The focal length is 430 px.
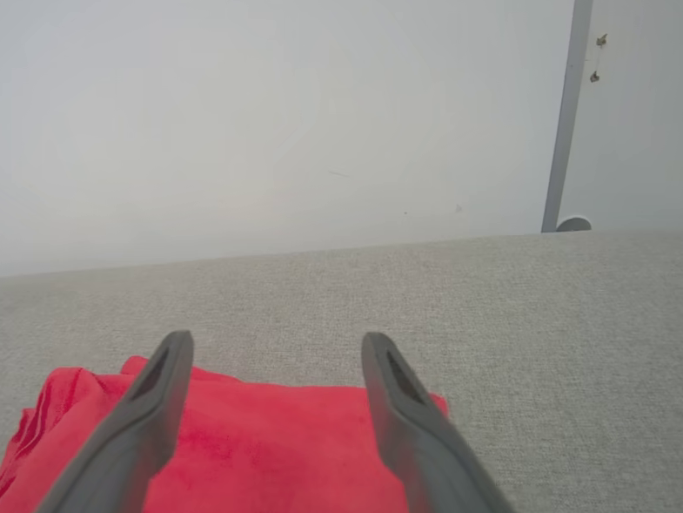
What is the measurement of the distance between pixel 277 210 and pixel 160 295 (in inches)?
10.30

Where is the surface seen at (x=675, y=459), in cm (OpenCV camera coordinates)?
(15.6, 9.5, 21.7)

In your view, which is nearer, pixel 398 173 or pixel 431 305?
pixel 431 305

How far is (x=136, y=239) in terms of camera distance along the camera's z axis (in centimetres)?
63.0

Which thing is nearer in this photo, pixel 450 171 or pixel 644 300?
pixel 644 300

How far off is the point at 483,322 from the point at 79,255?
623 mm

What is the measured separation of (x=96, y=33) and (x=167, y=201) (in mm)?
227

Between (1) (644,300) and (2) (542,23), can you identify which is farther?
(2) (542,23)

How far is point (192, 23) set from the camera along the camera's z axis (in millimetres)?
480

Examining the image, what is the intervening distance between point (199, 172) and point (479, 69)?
36.6cm

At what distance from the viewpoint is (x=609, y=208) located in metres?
0.601

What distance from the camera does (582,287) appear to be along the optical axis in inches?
13.25

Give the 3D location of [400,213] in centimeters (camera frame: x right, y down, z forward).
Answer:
(7.9, -5.8, 60.7)

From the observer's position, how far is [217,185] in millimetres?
585

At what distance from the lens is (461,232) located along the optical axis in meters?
0.619

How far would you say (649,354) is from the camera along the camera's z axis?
276 mm

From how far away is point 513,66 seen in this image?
514 millimetres

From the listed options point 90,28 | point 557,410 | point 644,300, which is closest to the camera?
point 557,410

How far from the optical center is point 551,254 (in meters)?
0.383

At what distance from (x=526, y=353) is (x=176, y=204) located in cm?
49.4

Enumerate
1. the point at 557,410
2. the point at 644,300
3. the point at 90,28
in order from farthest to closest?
the point at 90,28, the point at 644,300, the point at 557,410

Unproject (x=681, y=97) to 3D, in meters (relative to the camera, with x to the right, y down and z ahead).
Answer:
(0.378, -0.178, 0.531)

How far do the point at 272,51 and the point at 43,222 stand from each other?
446mm
